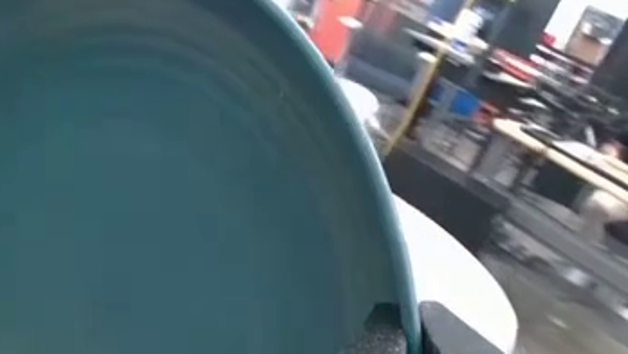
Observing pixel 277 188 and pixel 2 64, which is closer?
pixel 277 188

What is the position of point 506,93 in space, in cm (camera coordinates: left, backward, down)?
(-102.0, -308.5, -44.2)

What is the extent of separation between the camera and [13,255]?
0.567ft

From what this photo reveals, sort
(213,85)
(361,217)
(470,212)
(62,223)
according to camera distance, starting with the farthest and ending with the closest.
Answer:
(470,212) → (62,223) → (213,85) → (361,217)

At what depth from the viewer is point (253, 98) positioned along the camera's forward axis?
0.468 feet

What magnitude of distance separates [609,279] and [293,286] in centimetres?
279.4

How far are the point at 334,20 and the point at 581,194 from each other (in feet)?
6.592

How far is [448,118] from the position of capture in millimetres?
3228

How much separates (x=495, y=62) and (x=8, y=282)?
3.120 m

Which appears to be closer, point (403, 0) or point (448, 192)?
point (448, 192)

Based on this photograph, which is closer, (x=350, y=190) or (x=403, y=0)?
(x=350, y=190)

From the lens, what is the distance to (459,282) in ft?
1.168

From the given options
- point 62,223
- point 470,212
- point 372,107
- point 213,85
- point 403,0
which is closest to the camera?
point 213,85

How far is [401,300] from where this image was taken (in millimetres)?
94

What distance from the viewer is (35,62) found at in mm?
168

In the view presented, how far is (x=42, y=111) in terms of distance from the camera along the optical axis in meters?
0.170

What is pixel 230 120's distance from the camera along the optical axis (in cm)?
14.8

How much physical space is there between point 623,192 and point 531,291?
2.602 feet

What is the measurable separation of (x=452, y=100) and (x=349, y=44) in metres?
0.897

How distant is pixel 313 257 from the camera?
138 millimetres

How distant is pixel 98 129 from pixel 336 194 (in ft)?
0.239

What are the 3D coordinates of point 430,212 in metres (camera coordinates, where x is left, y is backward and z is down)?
(-0.512, -2.547, 0.156)

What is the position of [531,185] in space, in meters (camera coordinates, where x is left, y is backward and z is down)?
(-1.123, -2.960, 0.042)
